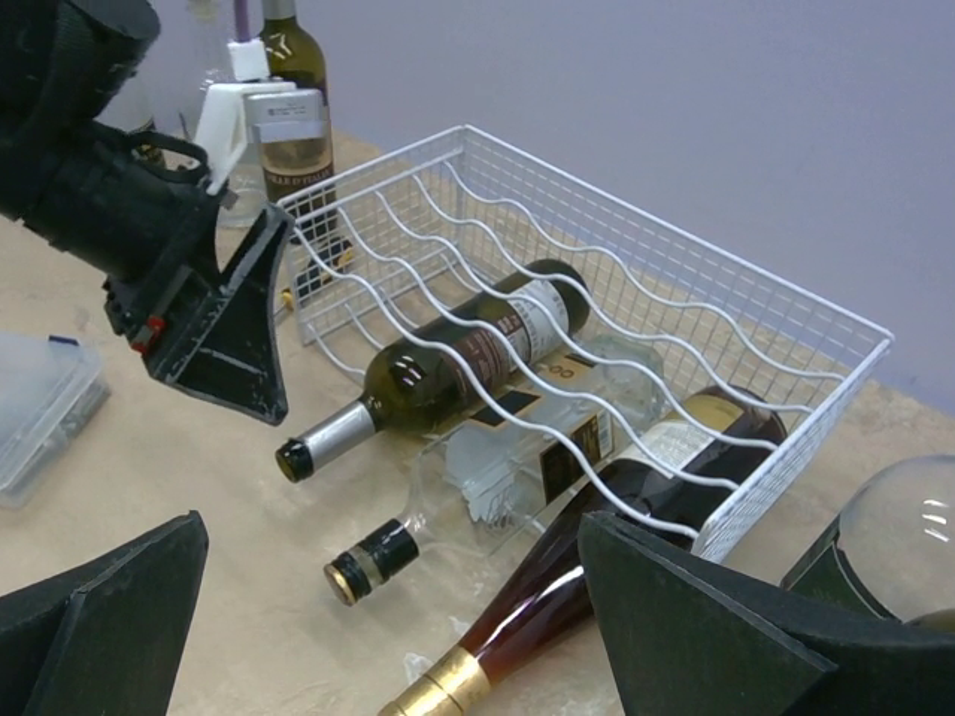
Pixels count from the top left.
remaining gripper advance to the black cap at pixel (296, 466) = 20 cm
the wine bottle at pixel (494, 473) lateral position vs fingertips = 6 cm to the right
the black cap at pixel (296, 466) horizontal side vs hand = Left
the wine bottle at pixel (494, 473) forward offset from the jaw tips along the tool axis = 17 cm
